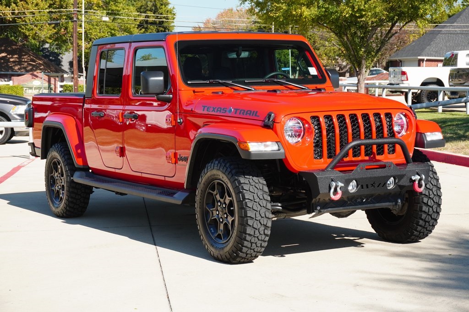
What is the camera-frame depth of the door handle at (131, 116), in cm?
861.4
